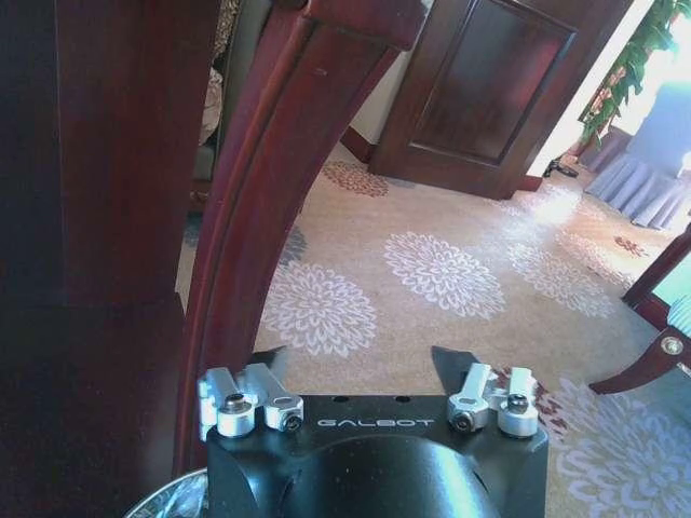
nearer of the curved table leg at (x=254, y=216) and point (x=319, y=107): point (x=319, y=107)
point (x=171, y=178) depth estimate: 681 millimeters
nearest pick (point (x=294, y=154), point (x=172, y=358)): point (x=294, y=154)
straight-line distance the curved table leg at (x=254, y=216) to point (x=294, y=154): 67 millimeters
